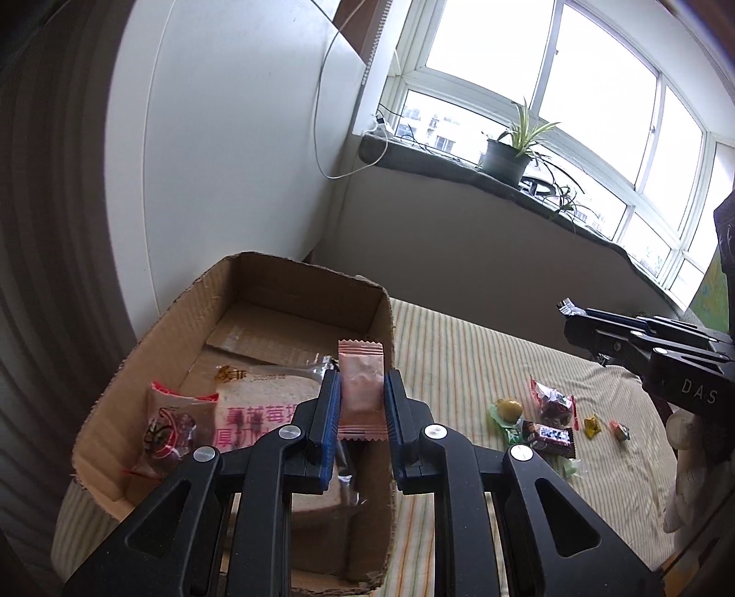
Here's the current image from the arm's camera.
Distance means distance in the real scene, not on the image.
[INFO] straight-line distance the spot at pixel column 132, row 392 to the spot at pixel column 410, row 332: 11.6 inches
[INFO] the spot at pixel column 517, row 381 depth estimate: 12.1 inches
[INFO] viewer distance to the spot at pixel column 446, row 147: 48.9 inches
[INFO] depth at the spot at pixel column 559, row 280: 28.5 inches
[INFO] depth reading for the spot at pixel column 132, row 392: 5.2 inches
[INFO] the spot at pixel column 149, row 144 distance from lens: 5.2 inches
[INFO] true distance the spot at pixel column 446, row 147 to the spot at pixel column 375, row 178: 32.7 inches
